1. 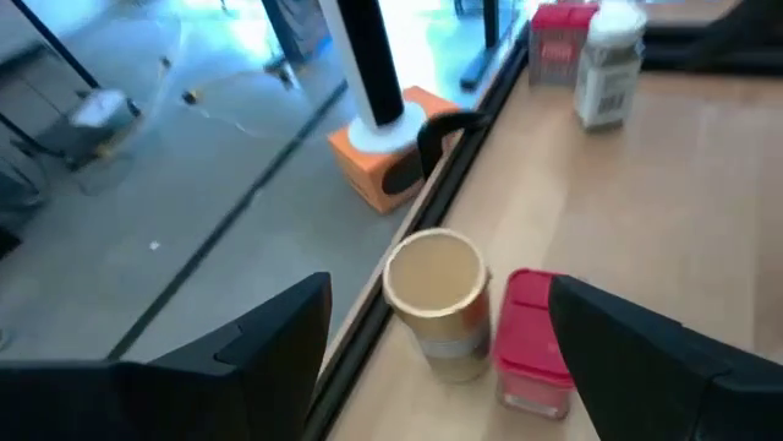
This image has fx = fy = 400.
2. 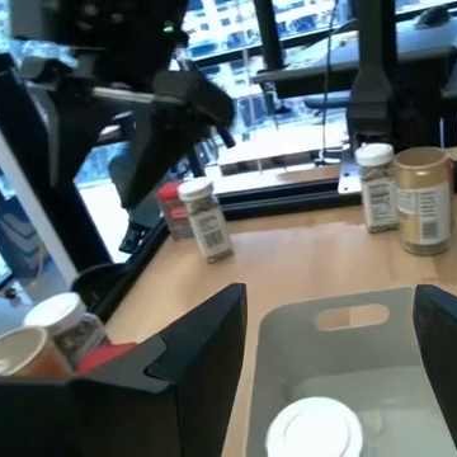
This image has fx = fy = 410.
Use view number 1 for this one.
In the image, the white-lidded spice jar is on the right.
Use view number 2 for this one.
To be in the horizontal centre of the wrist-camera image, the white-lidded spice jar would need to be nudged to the left.
